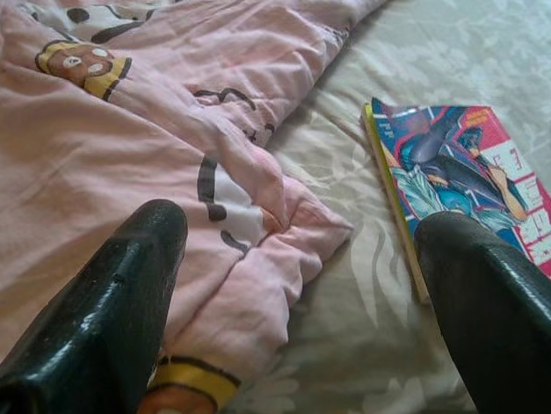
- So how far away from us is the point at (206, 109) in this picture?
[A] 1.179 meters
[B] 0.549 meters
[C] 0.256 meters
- C
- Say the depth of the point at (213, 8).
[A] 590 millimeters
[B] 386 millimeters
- B
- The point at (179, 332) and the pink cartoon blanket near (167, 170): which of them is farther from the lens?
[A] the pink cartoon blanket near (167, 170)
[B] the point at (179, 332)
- A
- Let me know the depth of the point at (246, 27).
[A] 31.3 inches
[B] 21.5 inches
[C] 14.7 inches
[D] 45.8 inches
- C
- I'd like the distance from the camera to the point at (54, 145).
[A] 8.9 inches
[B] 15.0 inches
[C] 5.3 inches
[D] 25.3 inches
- A
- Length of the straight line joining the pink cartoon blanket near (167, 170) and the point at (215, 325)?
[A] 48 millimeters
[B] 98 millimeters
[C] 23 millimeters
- B
